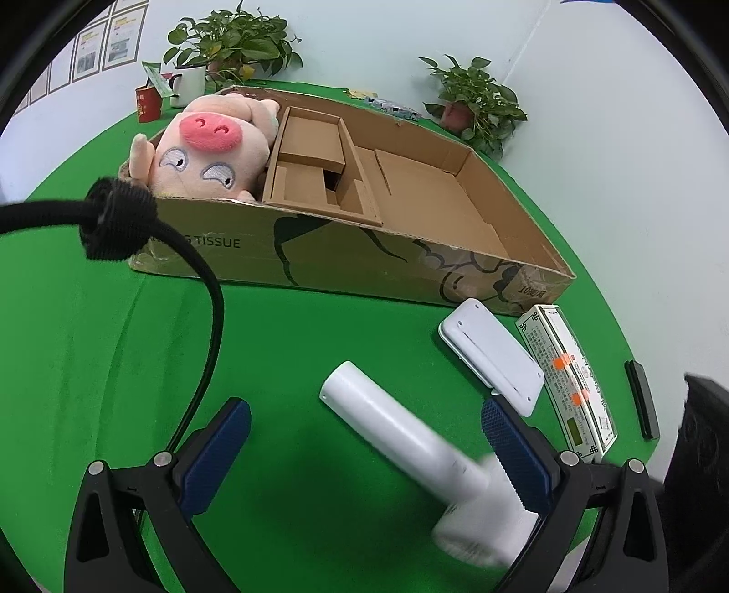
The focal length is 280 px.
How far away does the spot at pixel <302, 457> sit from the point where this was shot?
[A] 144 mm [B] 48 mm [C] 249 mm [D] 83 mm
[A] 144 mm
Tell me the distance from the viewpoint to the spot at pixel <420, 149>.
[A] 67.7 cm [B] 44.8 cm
[B] 44.8 cm
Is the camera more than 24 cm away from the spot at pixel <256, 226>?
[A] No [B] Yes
[A] No
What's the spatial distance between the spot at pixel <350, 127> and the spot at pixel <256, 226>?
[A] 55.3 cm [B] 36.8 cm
[B] 36.8 cm
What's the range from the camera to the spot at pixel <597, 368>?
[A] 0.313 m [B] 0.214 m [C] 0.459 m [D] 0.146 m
[A] 0.313 m
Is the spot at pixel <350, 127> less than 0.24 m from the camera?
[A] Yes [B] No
[B] No
